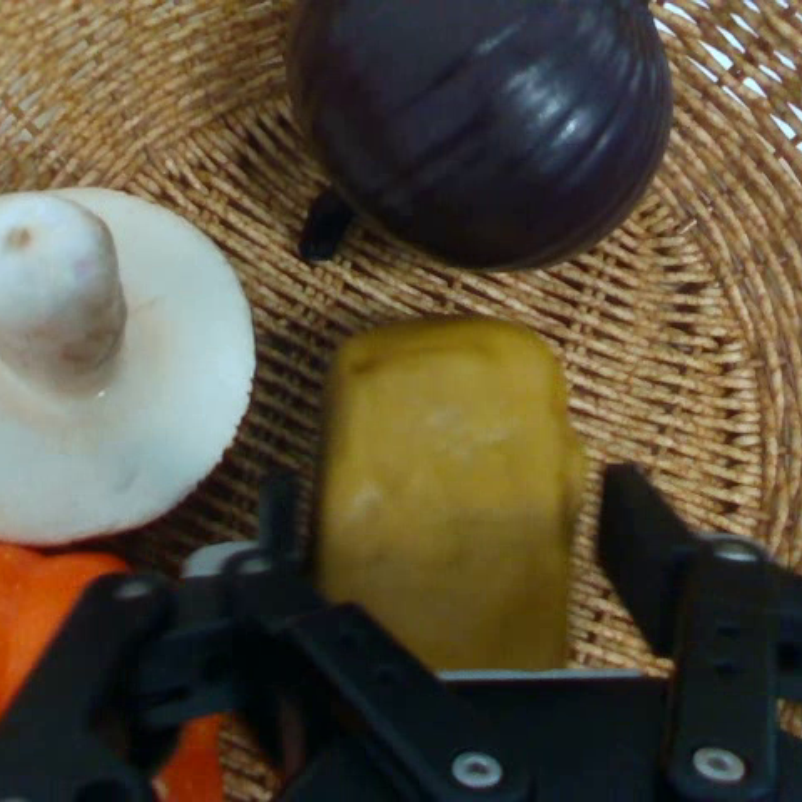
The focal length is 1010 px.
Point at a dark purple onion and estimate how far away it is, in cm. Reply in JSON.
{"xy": [487, 117], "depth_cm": 17.8}
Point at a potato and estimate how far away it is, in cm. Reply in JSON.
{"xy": [445, 477], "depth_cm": 18.2}
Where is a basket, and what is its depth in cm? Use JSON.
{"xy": [729, 420], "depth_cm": 24.3}
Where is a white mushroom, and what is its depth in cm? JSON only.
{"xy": [54, 370], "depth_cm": 18.0}
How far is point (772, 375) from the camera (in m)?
0.24
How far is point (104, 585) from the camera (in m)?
0.14
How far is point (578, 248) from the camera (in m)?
0.20
